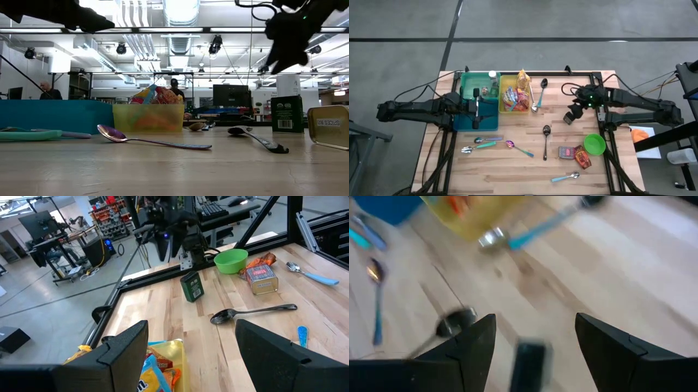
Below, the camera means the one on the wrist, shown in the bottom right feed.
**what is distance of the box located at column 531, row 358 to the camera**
about 0.175 m

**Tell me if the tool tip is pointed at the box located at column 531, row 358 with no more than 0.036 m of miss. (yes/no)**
no

